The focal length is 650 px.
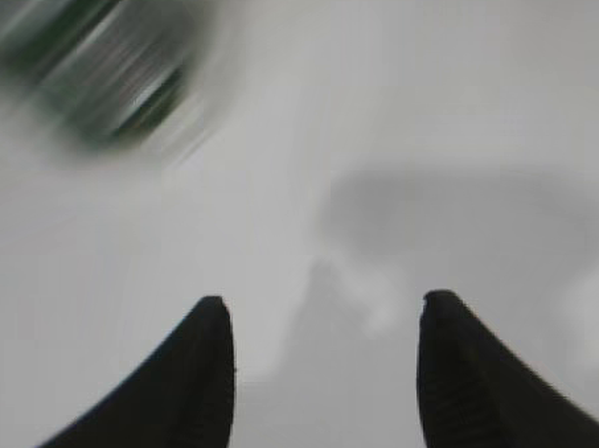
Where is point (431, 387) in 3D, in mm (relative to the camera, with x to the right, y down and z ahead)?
(22, 27, 108)

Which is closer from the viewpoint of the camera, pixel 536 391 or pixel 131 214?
pixel 536 391

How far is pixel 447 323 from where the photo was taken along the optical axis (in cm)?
10.3

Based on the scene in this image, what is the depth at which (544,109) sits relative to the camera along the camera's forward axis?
6.27 inches

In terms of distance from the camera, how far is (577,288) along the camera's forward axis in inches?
5.81

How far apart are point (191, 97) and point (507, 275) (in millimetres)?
100

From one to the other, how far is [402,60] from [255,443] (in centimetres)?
10.7

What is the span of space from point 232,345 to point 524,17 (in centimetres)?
11.5

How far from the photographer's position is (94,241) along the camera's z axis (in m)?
0.194

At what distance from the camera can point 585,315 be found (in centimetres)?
14.6

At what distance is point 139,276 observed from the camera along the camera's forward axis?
186 millimetres

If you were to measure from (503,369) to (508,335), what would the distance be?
0.210 ft

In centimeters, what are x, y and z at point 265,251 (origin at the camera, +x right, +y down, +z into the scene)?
(-0.9, 0.7, 17.5)

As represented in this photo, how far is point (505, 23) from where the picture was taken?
167mm

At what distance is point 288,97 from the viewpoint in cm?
18.4

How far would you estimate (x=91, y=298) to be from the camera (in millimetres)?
189

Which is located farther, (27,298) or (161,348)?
(27,298)

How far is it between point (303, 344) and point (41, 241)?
89mm

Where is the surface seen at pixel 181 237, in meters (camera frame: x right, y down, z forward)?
(-0.033, 0.004, 0.185)

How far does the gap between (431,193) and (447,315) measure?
0.063 meters

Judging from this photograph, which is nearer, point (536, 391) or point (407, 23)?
point (536, 391)
